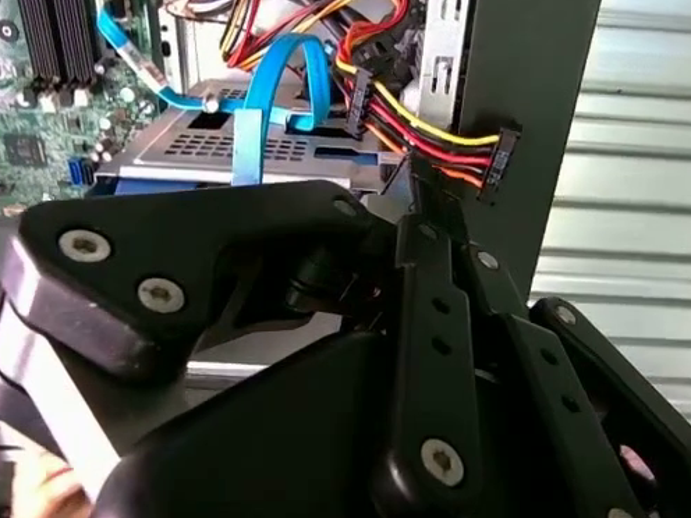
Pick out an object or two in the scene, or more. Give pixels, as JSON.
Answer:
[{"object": "red-and-yellow cable", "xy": [466, 158]}]

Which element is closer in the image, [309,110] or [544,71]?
[544,71]

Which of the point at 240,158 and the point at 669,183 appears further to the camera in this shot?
the point at 669,183

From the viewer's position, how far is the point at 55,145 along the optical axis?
354 mm

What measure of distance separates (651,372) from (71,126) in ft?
1.572

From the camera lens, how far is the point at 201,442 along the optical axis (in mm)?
63

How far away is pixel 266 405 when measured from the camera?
2.79 inches

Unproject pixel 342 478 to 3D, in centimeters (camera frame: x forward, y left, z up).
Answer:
(6.6, 0.0, -2.6)

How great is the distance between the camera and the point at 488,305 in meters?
0.110

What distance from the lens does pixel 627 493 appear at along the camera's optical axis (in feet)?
0.239

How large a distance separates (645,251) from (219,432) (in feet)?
1.346

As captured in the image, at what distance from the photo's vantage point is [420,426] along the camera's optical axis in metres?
0.068

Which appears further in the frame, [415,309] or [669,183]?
[669,183]

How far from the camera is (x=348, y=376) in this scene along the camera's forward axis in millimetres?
82

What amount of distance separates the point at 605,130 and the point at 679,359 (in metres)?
0.225

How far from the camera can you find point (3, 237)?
365mm

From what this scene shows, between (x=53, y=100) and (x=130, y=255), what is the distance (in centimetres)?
29.7

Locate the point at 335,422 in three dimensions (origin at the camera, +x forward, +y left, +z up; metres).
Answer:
(0.073, 0.001, -0.021)
